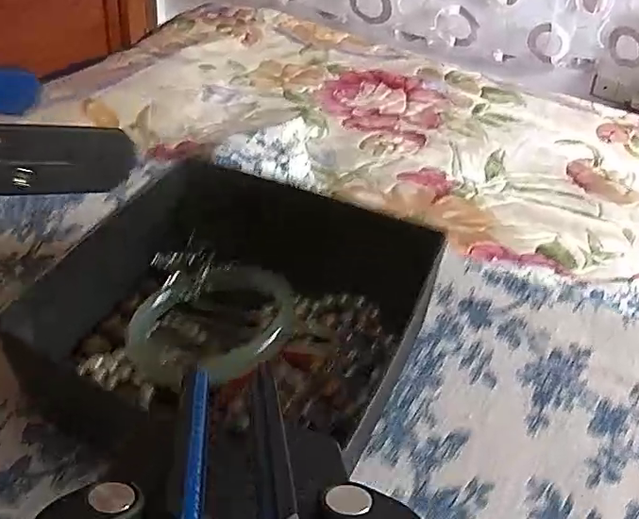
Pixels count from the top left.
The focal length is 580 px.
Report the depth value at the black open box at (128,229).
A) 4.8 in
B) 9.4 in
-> B
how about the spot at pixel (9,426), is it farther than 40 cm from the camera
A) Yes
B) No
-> B
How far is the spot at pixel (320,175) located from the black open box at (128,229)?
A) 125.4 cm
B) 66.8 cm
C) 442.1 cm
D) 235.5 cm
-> B
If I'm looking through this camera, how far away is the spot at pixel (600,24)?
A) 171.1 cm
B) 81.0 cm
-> A
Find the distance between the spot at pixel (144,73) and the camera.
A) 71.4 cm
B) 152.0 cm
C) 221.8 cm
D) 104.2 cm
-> D
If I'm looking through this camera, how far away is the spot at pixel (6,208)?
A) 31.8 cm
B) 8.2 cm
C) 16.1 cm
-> A
